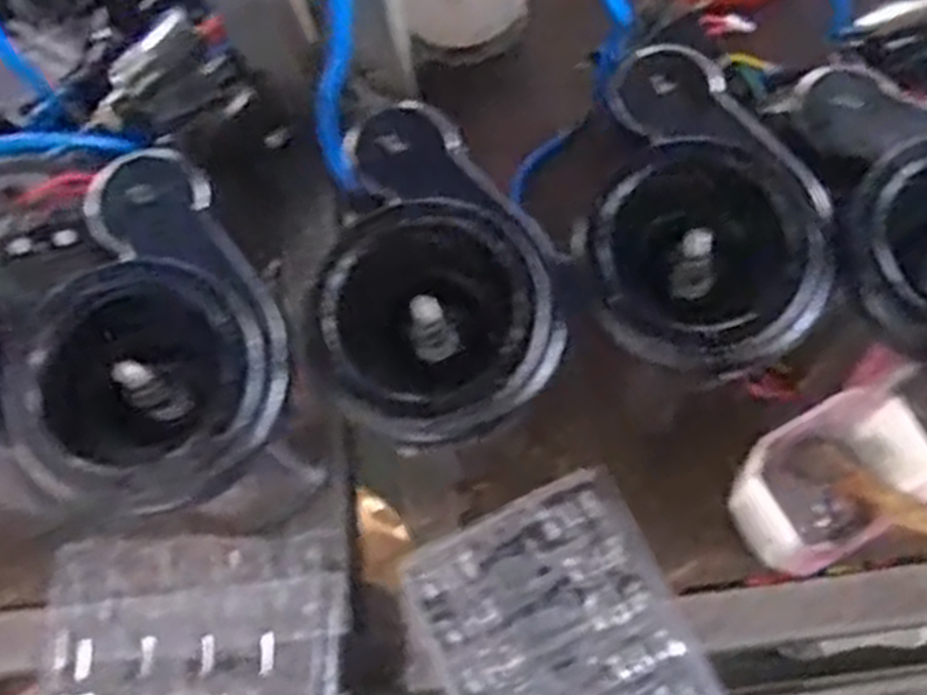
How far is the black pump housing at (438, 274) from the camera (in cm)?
49.1
